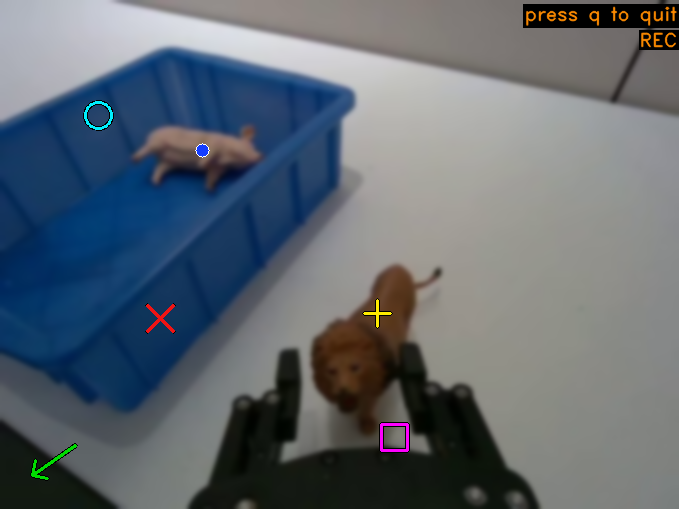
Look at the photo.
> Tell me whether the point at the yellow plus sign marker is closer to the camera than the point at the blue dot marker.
Yes
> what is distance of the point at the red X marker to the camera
19.4 cm
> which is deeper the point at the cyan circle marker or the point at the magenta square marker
The point at the cyan circle marker
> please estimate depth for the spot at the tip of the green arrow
18.2 cm
